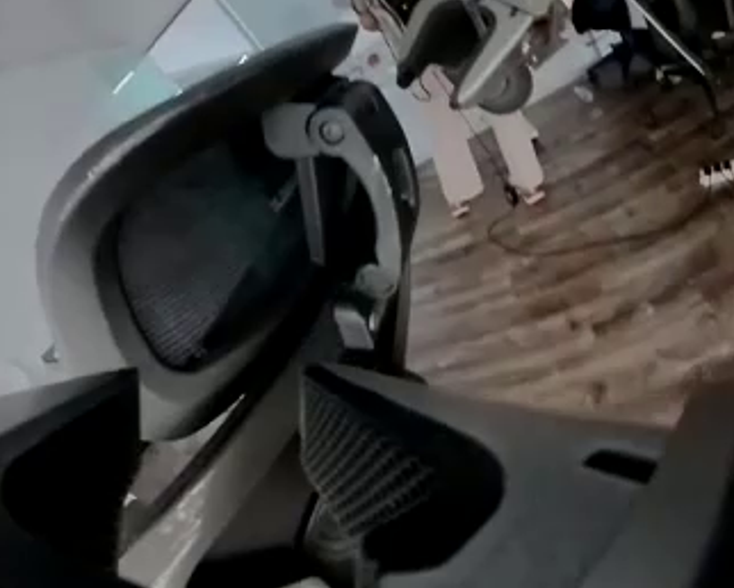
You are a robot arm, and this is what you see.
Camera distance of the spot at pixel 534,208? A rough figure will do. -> around 68 in
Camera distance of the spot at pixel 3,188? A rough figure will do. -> around 46 in
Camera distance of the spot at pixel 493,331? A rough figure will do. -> around 55 in
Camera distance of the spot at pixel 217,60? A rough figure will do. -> around 97 in
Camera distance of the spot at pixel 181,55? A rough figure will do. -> around 93 in
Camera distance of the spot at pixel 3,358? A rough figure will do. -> around 45 in
